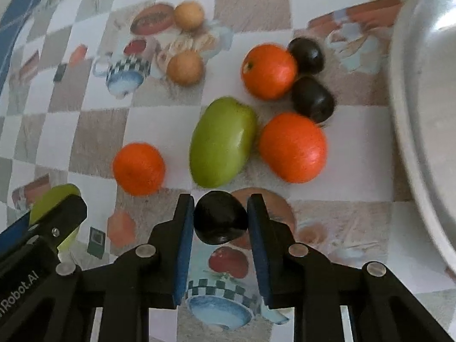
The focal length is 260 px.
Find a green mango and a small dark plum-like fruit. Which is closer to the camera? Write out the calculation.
Green mango: pixel (222, 140), depth ≈ 14.1 cm
Small dark plum-like fruit: pixel (219, 217), depth ≈ 11.5 cm
Comparison: 11.5 < 14.1
Closer: small dark plum-like fruit
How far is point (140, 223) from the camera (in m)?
0.18
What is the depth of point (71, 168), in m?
0.22
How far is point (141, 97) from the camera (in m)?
0.21
